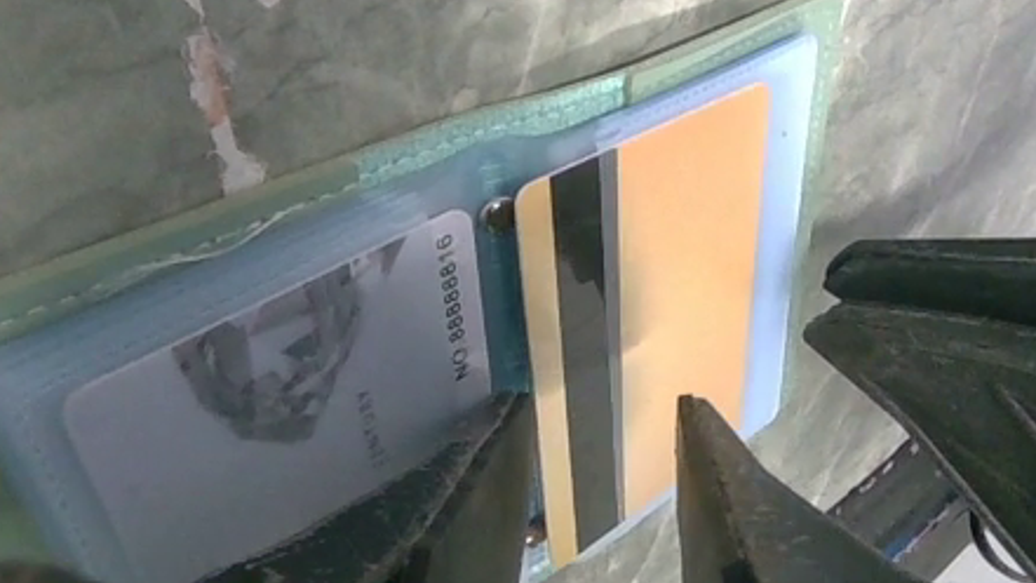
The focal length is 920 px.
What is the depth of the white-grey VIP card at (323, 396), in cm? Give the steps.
Actual span ≈ 5.3 cm
Edges: (102, 501), (482, 321)
Apparent span = √((482 − 102)² + (501 − 321)²) = 420 px
Distance from the camera = focal length × actual span / apparent span = 920 × 5.3 / 420 = 11.6 cm
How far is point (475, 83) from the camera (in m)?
0.128
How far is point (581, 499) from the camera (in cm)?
17.5
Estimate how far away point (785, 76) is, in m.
0.167
